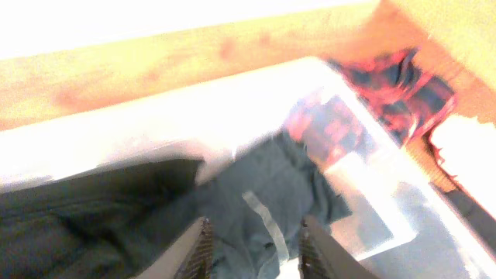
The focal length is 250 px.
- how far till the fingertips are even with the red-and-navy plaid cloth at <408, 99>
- About 0.330 m.
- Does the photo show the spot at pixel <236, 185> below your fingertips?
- No.
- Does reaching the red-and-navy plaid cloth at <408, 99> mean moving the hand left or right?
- Right.
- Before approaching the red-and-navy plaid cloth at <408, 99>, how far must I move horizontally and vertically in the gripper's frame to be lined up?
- 0.263 m right and 0.049 m down.
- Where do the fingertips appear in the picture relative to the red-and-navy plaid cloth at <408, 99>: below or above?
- Below.
